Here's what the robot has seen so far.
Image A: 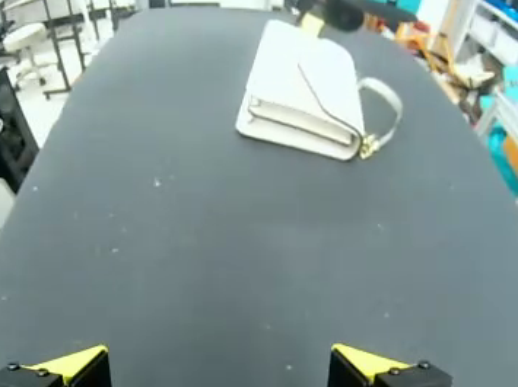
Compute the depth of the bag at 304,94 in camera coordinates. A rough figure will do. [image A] 32 centimetres
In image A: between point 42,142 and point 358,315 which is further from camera point 42,142
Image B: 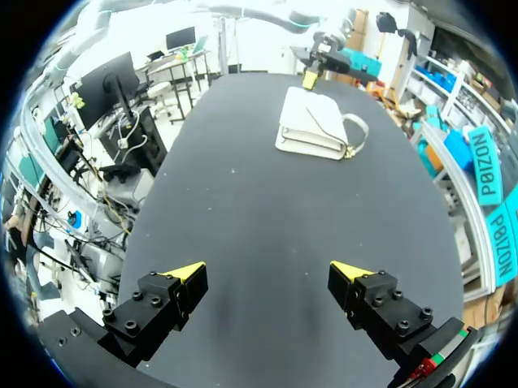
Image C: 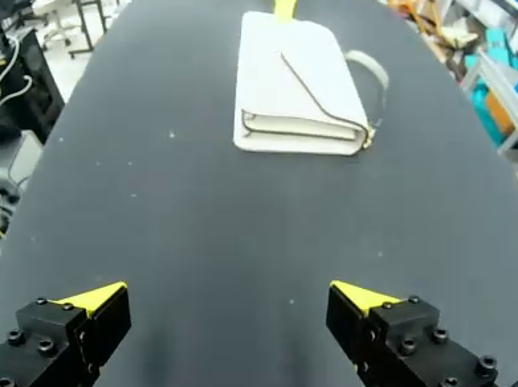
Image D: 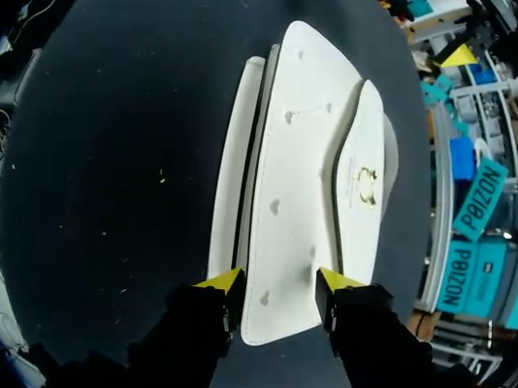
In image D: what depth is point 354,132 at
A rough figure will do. 13 centimetres
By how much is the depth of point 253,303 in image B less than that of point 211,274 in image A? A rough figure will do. 6 centimetres
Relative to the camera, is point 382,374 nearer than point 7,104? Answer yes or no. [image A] yes
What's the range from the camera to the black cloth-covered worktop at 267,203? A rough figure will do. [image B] 26 centimetres
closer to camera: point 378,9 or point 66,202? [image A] point 66,202
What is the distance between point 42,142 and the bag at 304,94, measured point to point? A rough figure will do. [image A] 161 centimetres
